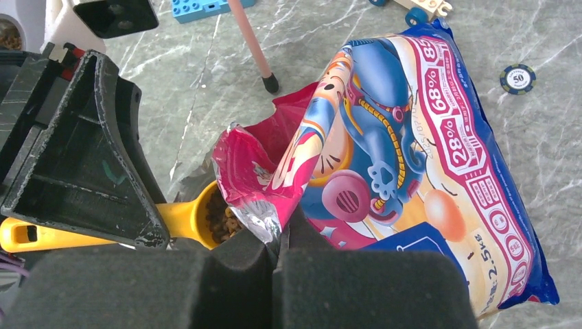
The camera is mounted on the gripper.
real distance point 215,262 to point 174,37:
52.1 cm
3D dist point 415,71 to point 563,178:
28.0 cm
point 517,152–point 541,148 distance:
2.8 cm
